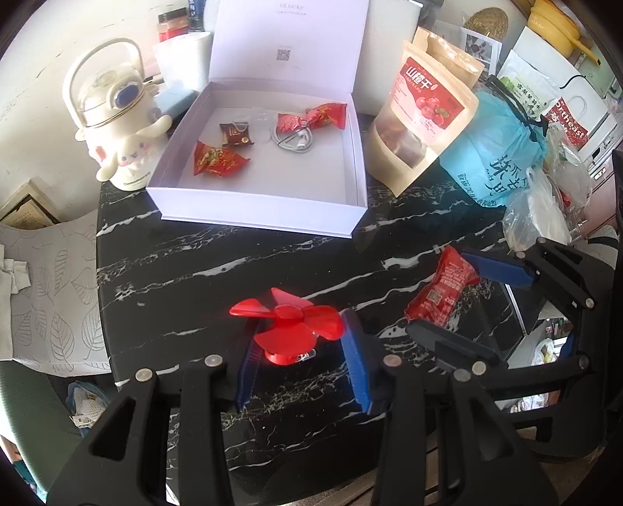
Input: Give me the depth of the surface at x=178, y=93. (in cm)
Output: 29.9
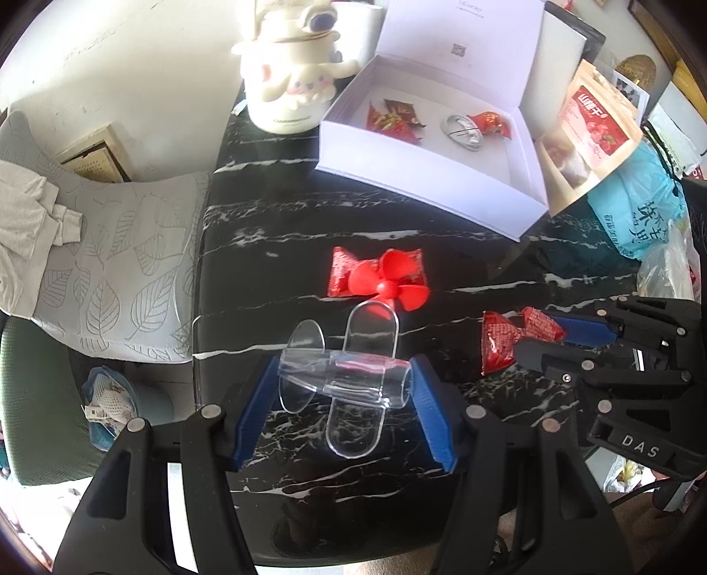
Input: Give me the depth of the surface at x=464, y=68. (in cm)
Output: 25.8
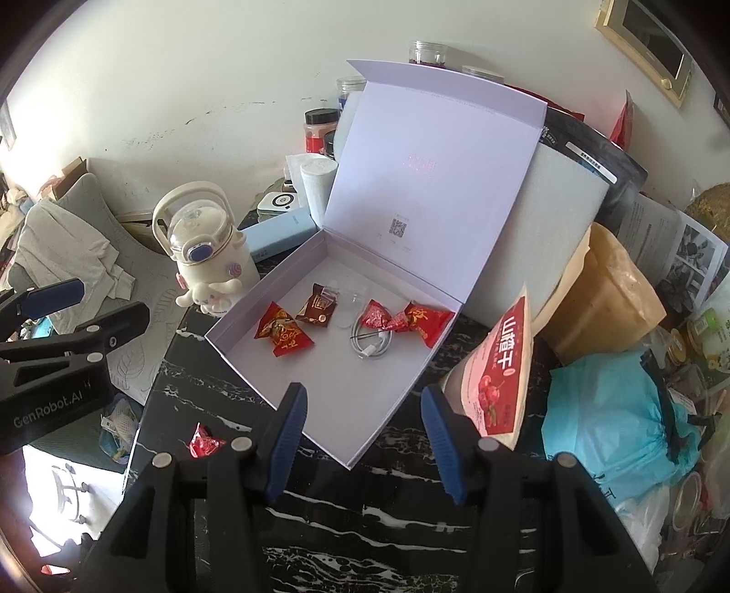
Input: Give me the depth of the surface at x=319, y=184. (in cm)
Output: 34.7
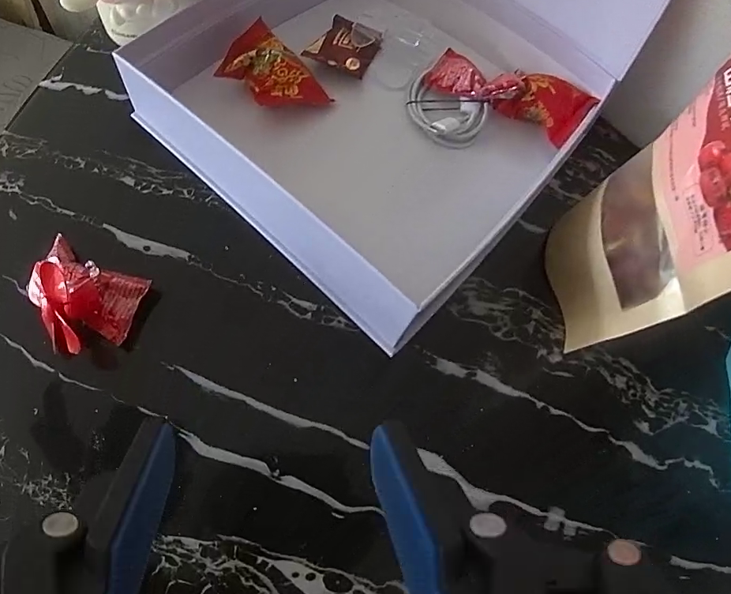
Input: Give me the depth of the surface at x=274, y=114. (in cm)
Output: 27.5
